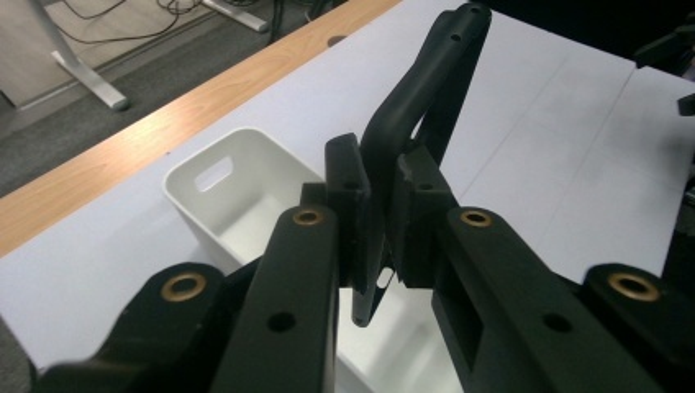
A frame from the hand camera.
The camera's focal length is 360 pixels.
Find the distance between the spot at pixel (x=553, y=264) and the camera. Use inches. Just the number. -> 14.0
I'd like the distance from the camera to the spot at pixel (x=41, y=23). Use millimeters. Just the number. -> 1361
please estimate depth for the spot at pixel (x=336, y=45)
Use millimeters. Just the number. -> 570
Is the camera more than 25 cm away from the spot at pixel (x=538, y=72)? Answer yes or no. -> yes
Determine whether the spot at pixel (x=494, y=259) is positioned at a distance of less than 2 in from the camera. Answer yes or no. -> no
